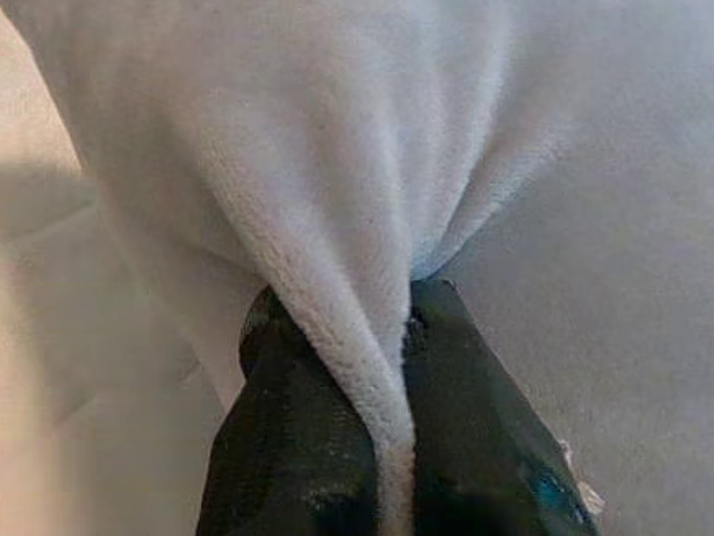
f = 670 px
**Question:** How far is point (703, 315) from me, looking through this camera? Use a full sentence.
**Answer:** Point (703, 315) sits 9.0 cm from the camera.

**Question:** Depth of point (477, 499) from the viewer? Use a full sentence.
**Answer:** Relative to the camera, point (477, 499) sits at a depth of 5.8 cm.

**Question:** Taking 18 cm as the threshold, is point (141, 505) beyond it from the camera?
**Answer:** yep

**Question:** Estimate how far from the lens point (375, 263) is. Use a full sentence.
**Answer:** The estimated depth of point (375, 263) from the camera is 7.4 cm.

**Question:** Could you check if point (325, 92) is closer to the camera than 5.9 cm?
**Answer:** nope

